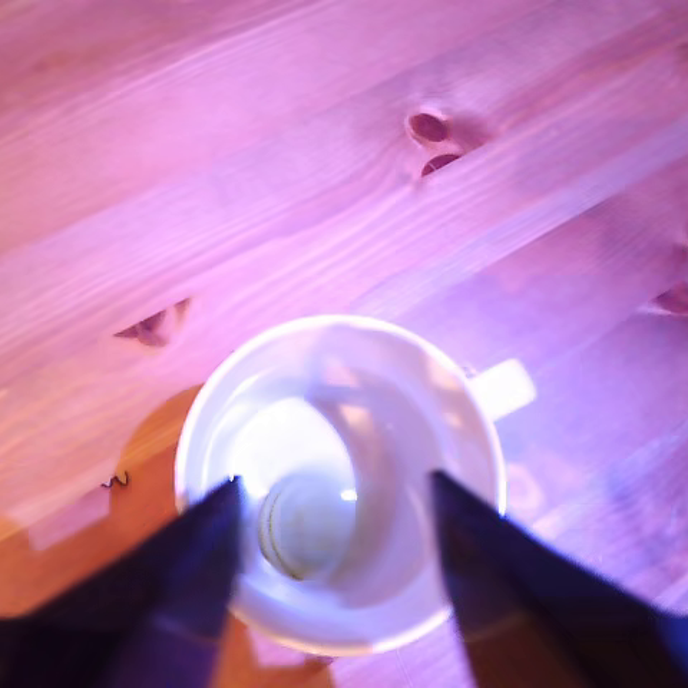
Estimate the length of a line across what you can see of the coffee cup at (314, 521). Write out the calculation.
True size ≈ 8.5 cm
Edge pixels: (258, 630), (412, 333)
Apparent size = √((412 − 258)² + (630 − 333)²) = 335 px
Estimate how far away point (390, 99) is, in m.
0.281
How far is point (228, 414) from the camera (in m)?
0.190
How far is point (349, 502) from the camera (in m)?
0.226
